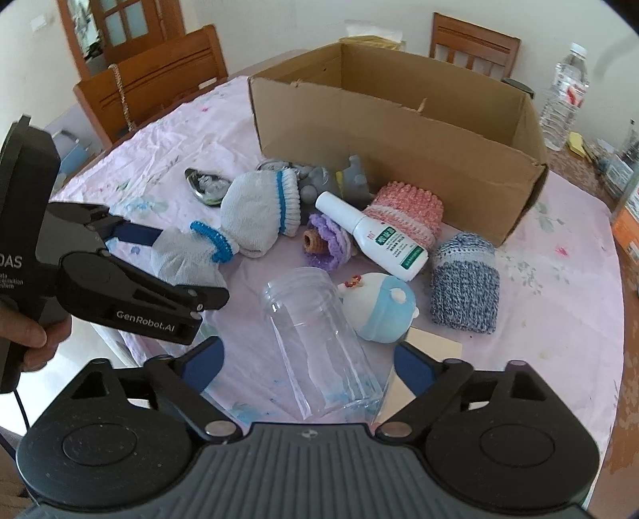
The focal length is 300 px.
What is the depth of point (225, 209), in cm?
23.8
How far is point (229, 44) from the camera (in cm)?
144.6
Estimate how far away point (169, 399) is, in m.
0.06
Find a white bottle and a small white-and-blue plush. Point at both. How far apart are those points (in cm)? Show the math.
White bottle: at (387, 246), depth ≈ 19.8 cm
Small white-and-blue plush: at (380, 307), depth ≈ 17.4 cm
Difference in the image plane ≈ 4.0 cm
Depth difference = 19.8 - 17.4 = 2.4 cm
Total distance = √(difference in the image plane² + depth difference²) = √(4.0² + 2.4²) = 4.7 cm
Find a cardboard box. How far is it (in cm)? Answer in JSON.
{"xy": [331, 103], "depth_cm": 22.7}
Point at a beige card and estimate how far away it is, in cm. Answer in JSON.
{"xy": [435, 346], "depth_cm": 17.4}
